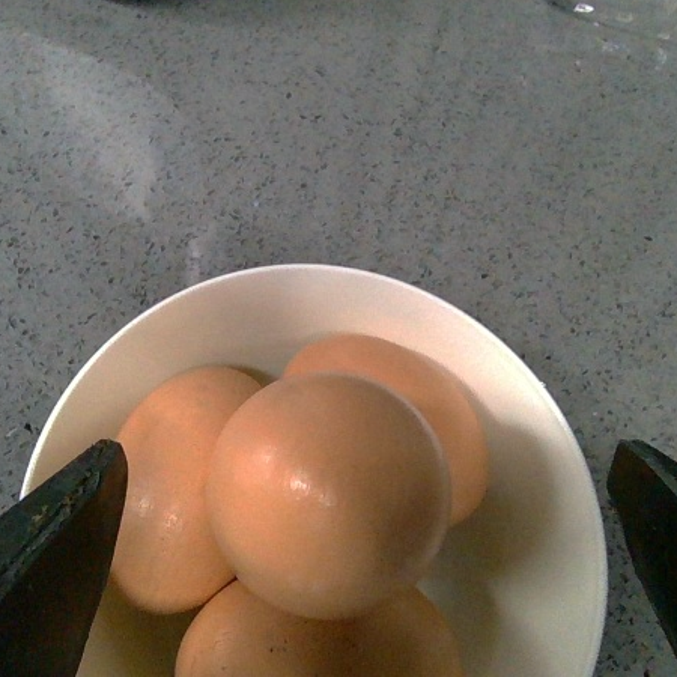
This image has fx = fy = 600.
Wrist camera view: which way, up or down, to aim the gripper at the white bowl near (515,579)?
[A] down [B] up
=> A
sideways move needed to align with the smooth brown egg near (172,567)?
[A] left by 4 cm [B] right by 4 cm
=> A
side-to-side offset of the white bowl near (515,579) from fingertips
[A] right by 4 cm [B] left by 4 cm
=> A
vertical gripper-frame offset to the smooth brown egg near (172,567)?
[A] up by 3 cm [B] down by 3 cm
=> B
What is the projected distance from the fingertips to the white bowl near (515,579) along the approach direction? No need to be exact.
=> 1 cm
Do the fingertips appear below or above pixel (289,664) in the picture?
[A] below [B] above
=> B
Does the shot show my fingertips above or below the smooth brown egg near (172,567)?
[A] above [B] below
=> A
